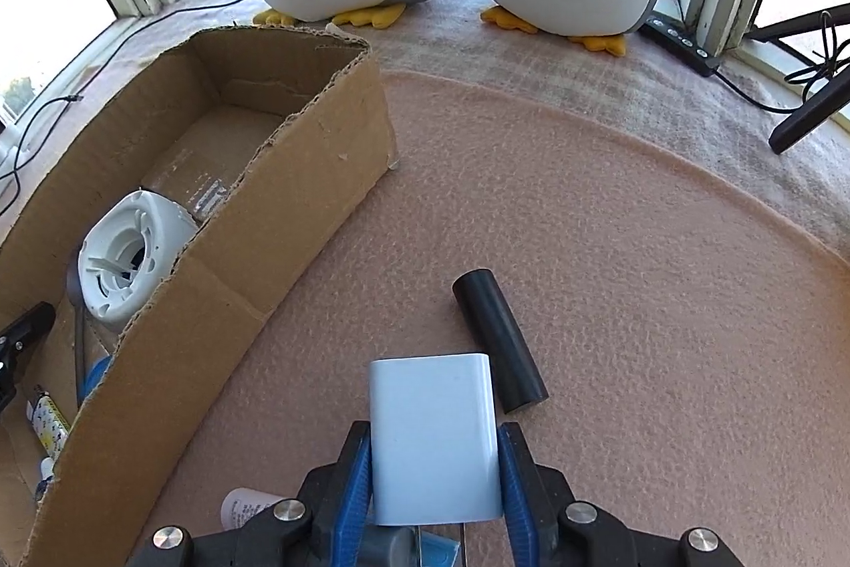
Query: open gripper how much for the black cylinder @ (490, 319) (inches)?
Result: 0.6 in.
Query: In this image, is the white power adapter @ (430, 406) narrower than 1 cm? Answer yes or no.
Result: No.
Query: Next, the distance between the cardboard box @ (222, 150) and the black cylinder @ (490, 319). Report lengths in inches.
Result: 7.3 in.
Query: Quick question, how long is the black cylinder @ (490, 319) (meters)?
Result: 0.051 m.
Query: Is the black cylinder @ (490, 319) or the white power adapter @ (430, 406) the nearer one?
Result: The white power adapter.
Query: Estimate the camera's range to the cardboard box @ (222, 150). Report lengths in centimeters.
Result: 20.3 cm.
